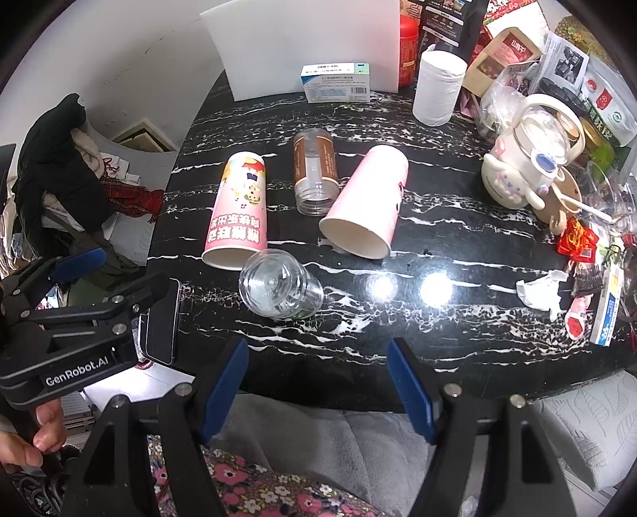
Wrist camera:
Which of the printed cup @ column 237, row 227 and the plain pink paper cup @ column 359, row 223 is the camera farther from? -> the printed cup
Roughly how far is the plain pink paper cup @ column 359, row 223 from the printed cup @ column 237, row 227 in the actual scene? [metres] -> 0.143 metres
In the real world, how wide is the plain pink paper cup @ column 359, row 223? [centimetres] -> 7.2 centimetres
